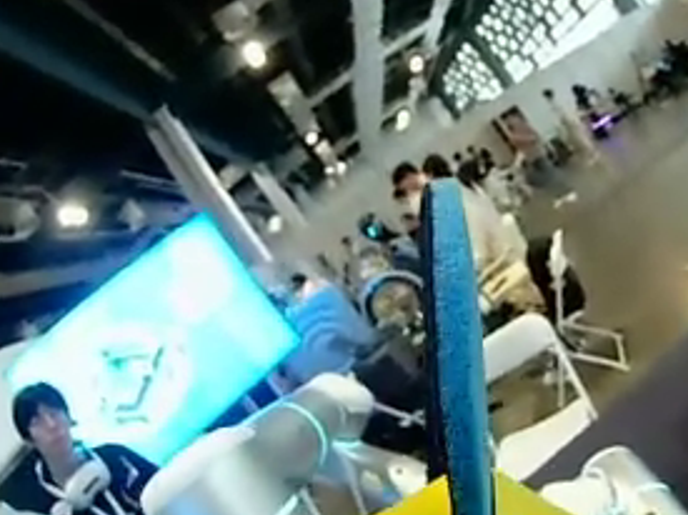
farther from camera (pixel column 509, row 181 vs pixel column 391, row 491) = pixel column 509, row 181
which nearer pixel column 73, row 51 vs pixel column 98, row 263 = pixel column 73, row 51
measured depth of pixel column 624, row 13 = 6.29 m
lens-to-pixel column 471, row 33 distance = 7.62 m
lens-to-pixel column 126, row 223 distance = 6.93 m
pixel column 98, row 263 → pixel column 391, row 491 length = 6.87 m
